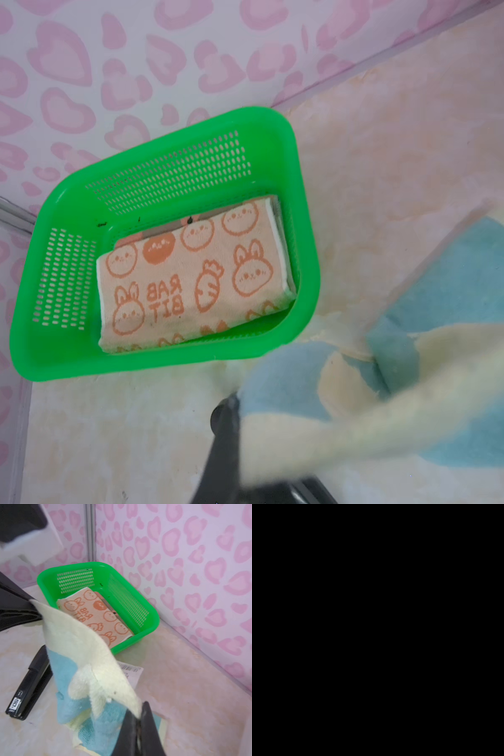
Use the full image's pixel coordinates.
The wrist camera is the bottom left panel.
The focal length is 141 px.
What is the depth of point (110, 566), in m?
0.557
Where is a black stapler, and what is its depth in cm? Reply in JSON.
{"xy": [30, 685], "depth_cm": 30.2}
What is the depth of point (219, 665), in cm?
51.1
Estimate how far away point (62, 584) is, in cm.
51.7
